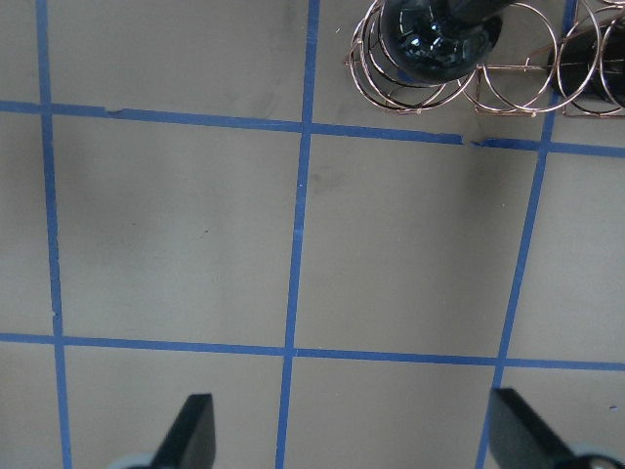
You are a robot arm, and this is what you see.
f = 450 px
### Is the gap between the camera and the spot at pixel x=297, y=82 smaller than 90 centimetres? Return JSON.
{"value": true}

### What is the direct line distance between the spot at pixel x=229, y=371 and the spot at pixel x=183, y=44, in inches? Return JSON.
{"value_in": 13.2}

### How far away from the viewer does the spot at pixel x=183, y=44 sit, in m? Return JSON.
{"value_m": 0.410}

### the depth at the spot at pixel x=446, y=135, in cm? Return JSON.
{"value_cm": 44.0}

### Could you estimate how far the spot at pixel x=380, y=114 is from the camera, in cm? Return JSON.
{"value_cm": 43.3}

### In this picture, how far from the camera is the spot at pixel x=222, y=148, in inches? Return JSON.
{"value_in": 17.1}

